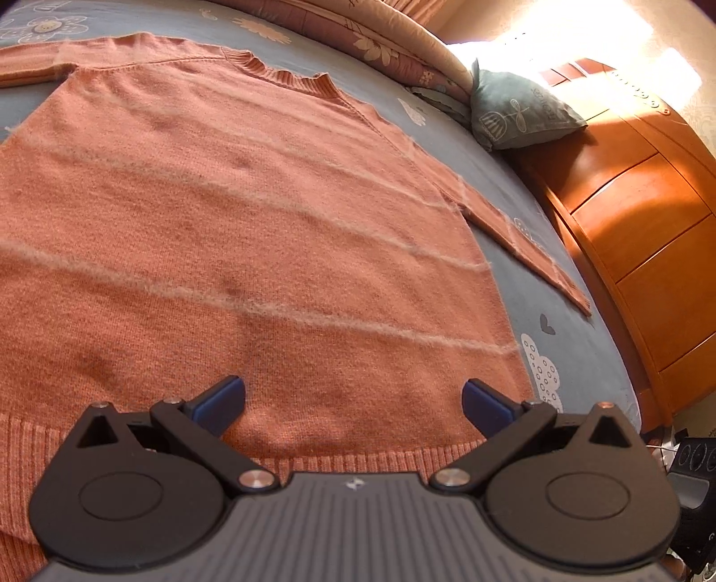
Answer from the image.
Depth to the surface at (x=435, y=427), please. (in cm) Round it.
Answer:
roughly 20 cm
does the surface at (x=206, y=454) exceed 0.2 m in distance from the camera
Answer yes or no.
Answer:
no
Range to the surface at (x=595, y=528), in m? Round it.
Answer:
roughly 0.03 m
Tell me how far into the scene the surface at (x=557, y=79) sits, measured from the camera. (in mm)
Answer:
roughly 917 mm
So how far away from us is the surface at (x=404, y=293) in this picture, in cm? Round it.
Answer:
roughly 25 cm
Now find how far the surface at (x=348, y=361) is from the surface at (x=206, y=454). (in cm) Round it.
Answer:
roughly 13 cm
